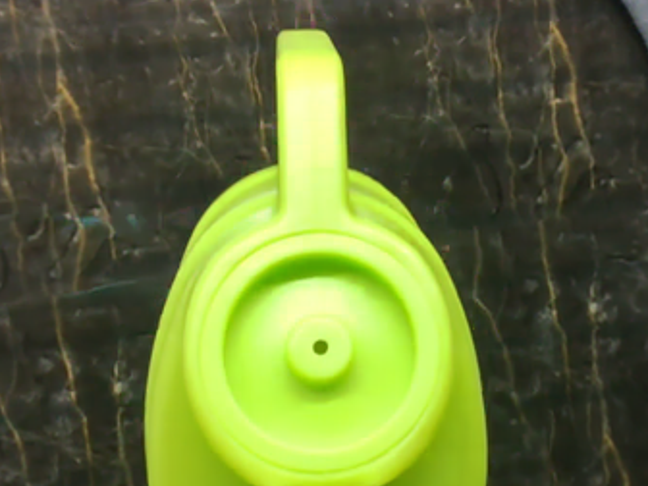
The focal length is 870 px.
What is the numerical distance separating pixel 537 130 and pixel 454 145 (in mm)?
53

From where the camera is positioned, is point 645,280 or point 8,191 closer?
point 8,191

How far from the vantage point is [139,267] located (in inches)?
20.06

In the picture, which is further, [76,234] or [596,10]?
[596,10]

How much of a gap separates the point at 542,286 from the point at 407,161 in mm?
115

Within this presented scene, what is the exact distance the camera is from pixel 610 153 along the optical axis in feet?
1.78

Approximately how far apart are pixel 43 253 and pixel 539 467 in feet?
1.07

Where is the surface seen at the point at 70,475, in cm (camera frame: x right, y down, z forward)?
(-14.7, 13.5, 50.7)

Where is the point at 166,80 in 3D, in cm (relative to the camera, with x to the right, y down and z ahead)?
(-9.1, -9.4, 51.0)

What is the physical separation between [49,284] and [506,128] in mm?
287

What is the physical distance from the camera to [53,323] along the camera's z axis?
504mm

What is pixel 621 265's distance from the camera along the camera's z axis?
0.55 meters

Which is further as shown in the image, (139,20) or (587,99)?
(587,99)

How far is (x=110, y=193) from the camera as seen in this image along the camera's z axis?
0.51m

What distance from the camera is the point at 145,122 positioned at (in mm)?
509

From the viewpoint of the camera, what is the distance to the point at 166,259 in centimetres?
51.1

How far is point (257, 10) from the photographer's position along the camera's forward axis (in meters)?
0.52

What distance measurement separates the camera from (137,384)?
511 mm

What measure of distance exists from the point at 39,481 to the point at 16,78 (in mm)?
231

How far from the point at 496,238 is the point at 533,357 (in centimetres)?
7.8

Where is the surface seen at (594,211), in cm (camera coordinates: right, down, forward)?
(16.9, -2.0, 54.3)
